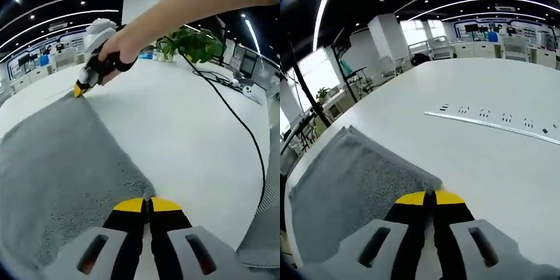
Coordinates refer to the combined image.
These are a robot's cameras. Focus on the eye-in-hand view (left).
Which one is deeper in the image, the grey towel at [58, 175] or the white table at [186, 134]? It would be the white table.
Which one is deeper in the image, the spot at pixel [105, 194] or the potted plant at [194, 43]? It would be the potted plant at [194, 43].
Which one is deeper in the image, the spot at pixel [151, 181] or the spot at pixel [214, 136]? It would be the spot at pixel [214, 136].
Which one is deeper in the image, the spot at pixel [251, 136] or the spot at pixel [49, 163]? It would be the spot at pixel [251, 136].
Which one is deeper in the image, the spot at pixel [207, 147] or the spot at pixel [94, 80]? It would be the spot at pixel [94, 80].
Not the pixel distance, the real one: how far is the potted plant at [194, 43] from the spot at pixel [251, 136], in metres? Somewhere around 0.588 m.
